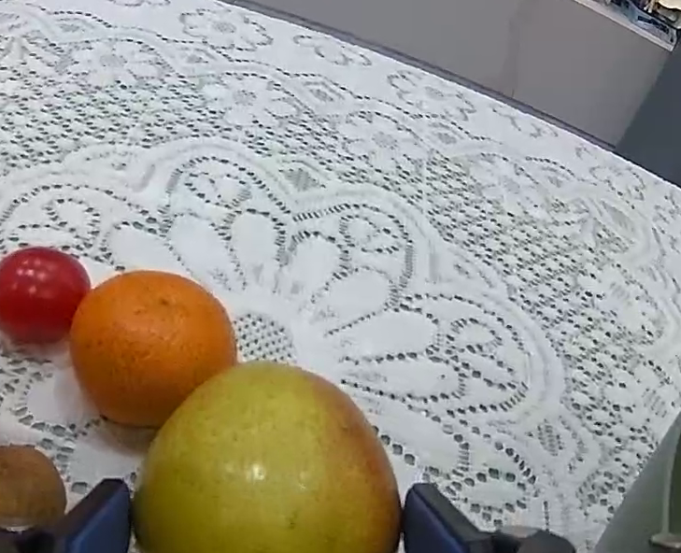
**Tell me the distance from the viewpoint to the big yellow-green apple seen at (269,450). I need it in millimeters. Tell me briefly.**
The distance between the lens and the big yellow-green apple seen at (269,450) is 129 millimeters.

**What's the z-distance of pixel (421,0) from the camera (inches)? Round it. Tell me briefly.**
Pixel (421,0) appears at a camera distance of 61 inches.

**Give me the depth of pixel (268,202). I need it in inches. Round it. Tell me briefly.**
The range from the camera to pixel (268,202) is 12 inches.

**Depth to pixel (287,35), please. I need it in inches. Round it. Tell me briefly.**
The distance between the lens and pixel (287,35) is 18 inches.

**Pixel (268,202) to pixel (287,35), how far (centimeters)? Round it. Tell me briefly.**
Straight-line distance, pixel (268,202) to pixel (287,35): 20 centimeters.

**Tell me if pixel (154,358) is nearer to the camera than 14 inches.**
Yes

